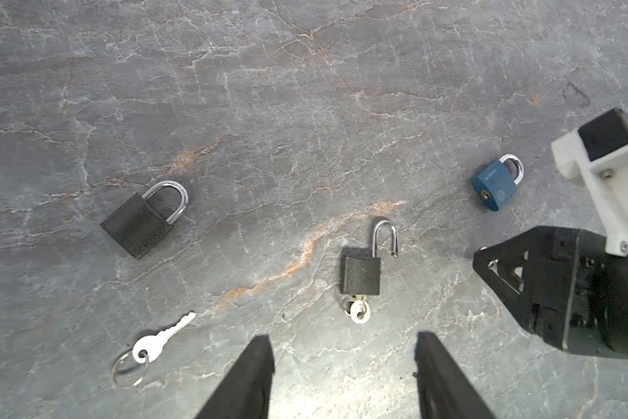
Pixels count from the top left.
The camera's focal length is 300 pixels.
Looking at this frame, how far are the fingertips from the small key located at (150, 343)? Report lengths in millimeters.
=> 164
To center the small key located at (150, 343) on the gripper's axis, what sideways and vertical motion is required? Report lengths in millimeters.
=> left 121, down 85
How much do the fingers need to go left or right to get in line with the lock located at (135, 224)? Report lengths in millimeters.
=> left 132
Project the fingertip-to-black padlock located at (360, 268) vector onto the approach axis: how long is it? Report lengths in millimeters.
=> 122
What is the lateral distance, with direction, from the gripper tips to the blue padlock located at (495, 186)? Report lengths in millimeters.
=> right 157
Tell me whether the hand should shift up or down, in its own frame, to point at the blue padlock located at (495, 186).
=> down
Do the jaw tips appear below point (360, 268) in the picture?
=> yes
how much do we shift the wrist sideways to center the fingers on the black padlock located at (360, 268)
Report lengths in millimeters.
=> right 20
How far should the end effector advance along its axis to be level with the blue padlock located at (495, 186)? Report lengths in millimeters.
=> 196
